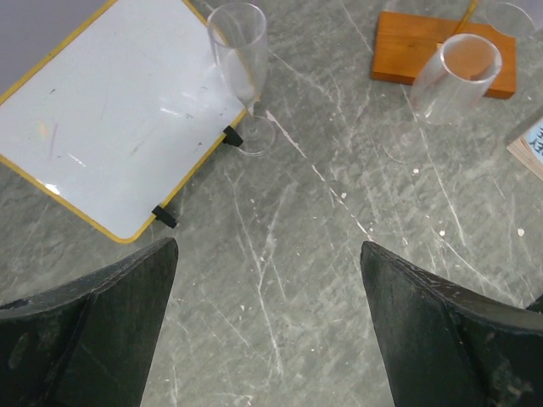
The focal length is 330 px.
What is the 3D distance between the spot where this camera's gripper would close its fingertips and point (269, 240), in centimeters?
30.4

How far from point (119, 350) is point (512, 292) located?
0.490m

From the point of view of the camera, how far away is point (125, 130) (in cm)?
41.4

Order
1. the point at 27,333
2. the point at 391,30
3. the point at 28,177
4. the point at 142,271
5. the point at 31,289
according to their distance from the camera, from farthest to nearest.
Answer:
the point at 391,30 > the point at 31,289 > the point at 28,177 > the point at 142,271 > the point at 27,333

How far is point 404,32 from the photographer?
0.520 metres

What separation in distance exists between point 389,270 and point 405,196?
38.4 cm

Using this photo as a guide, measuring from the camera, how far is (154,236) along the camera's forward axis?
45.7 centimetres

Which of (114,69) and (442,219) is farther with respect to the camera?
(442,219)

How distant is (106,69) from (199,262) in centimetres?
26.8

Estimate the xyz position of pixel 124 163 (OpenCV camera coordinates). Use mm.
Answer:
(-184, -54, 417)

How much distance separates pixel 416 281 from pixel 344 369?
0.361 meters

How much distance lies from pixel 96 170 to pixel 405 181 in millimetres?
411

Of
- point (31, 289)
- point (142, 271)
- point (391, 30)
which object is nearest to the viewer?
point (142, 271)

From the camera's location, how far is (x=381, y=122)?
0.498 meters

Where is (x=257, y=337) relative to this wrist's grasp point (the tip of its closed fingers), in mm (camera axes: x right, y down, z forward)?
(-18, 147, 269)

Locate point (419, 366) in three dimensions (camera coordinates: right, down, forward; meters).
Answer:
(0.040, 0.044, 0.089)

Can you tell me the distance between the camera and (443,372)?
0.077 meters

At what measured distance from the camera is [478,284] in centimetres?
42.9

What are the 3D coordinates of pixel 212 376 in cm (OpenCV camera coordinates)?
(-7.1, 21.1, 40.6)

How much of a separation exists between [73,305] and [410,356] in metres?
0.090

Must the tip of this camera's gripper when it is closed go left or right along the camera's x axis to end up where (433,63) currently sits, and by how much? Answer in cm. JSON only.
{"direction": "right", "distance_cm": 16.2}

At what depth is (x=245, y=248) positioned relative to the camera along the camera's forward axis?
45.0cm

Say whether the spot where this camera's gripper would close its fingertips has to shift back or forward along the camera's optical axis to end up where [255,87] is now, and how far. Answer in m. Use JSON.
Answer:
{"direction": "forward", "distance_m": 0.214}

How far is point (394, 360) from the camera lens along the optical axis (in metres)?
0.108

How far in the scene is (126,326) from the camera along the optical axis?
100mm

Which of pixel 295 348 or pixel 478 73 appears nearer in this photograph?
pixel 478 73

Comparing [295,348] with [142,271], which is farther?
[295,348]
